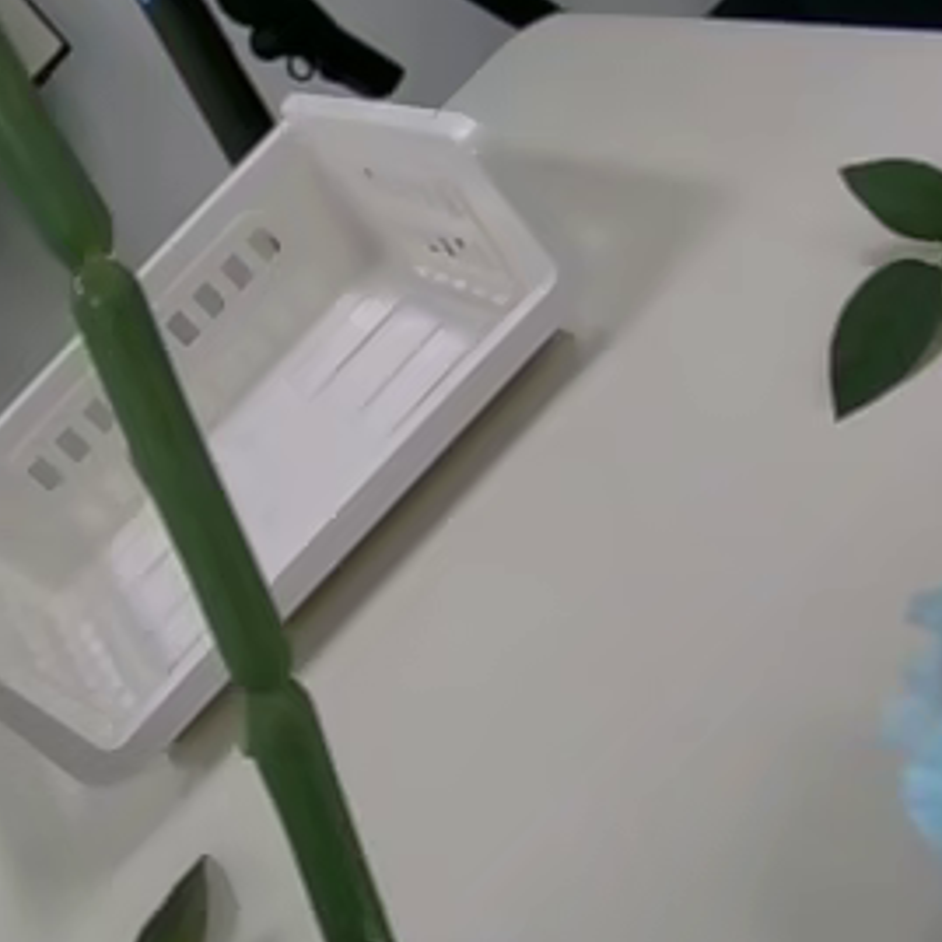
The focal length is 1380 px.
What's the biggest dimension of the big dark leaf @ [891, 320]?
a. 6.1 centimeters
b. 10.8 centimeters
a. 6.1 centimeters
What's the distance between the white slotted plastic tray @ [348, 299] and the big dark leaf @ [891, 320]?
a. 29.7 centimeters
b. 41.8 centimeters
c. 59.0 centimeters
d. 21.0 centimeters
b. 41.8 centimeters
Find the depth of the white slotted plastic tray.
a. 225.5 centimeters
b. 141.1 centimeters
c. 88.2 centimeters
c. 88.2 centimeters
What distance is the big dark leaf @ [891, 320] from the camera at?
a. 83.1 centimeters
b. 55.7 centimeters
b. 55.7 centimeters
